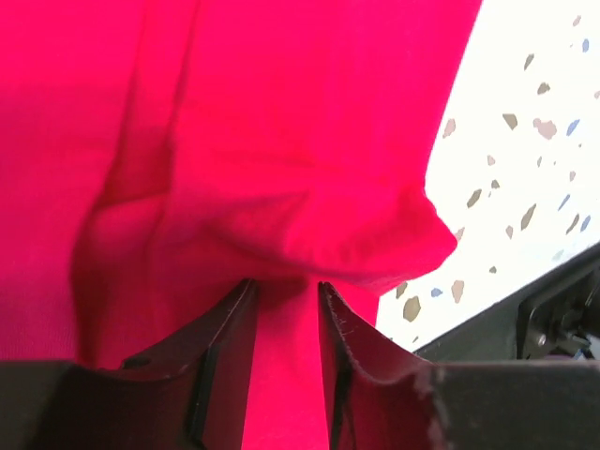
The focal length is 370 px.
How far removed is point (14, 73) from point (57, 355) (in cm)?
8.6

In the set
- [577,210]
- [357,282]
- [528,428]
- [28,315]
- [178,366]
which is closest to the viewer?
[528,428]

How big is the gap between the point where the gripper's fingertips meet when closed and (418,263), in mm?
76

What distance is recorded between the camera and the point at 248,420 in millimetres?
160

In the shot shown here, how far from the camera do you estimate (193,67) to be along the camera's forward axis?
0.112m

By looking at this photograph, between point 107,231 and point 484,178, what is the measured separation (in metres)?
0.195

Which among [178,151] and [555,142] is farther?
[555,142]

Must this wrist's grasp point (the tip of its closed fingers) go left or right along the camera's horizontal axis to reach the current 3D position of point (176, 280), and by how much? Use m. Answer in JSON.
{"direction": "left", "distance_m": 0.038}

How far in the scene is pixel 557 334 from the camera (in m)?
0.307

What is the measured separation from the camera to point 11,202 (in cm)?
9.9

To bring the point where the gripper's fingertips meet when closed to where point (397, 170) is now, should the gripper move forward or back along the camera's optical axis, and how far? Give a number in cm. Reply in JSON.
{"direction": "forward", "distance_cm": 1.9}

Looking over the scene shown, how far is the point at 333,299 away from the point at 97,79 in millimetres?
95

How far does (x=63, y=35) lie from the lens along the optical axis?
0.093 metres

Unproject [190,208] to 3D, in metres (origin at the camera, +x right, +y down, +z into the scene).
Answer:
(-0.039, -0.007, 0.123)

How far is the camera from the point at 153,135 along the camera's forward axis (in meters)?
0.114

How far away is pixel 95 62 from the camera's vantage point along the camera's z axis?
0.323ft

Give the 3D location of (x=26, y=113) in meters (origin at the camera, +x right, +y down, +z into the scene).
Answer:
(-0.073, -0.030, 0.095)

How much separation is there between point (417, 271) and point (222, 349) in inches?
5.25

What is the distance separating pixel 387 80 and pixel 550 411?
14.0 centimetres

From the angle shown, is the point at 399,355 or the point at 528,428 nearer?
the point at 528,428

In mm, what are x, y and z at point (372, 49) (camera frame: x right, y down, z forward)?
(26, -69, 140)

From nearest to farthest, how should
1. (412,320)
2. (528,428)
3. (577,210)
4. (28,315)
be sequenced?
(528,428)
(28,315)
(412,320)
(577,210)

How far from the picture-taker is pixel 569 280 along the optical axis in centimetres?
30.3

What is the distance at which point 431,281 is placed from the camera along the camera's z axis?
21.8cm

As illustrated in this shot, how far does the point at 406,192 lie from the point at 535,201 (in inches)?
5.25

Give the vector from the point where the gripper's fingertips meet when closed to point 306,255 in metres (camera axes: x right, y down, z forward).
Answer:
(0.008, -0.013, 0.000)

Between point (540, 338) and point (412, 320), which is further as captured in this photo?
point (540, 338)
